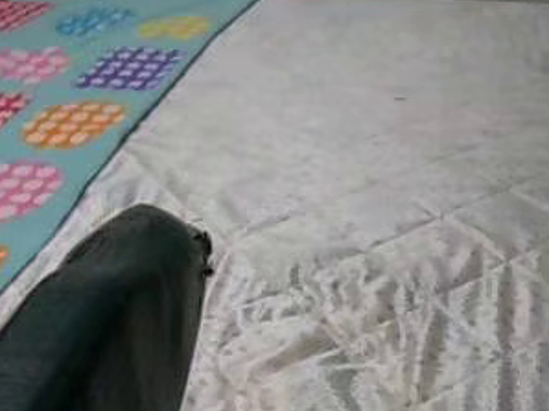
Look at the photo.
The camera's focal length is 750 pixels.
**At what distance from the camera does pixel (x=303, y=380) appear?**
Its depth is about 23.7 inches.

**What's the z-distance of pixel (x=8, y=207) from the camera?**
Depth: 34.4 inches.

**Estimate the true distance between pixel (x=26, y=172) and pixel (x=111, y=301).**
Roughly 35.4 inches in a straight line.

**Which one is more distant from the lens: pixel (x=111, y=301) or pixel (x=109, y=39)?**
That would be pixel (x=109, y=39).

